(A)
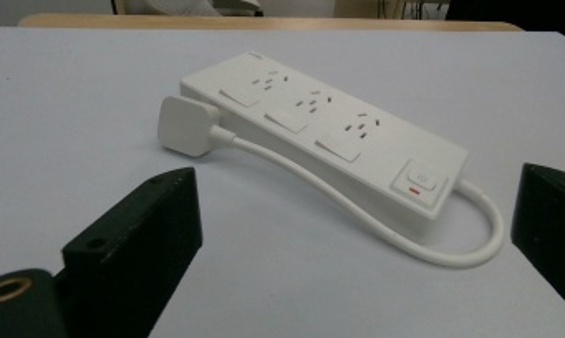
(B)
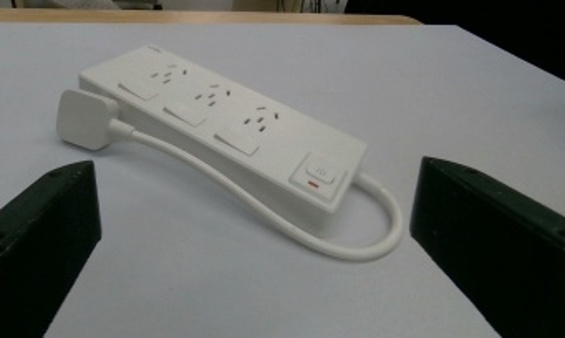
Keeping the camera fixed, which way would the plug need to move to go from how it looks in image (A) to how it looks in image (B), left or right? left
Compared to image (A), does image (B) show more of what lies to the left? no
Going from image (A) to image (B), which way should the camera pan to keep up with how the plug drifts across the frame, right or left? left
